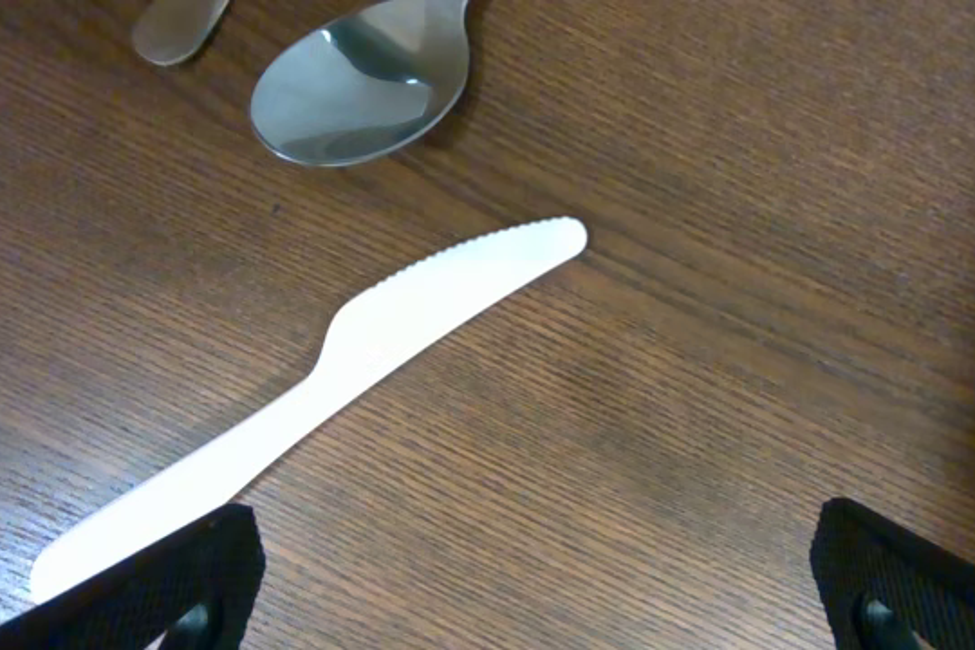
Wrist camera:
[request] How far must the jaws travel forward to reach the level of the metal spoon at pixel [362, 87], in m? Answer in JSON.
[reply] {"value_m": 0.10}
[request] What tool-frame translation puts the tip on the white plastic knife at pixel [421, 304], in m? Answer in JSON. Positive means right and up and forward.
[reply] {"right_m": -0.03, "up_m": 0.01, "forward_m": 0.08}
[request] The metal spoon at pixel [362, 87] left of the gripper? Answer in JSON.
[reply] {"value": true}
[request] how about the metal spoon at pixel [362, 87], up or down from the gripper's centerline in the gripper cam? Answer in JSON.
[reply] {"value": "up"}
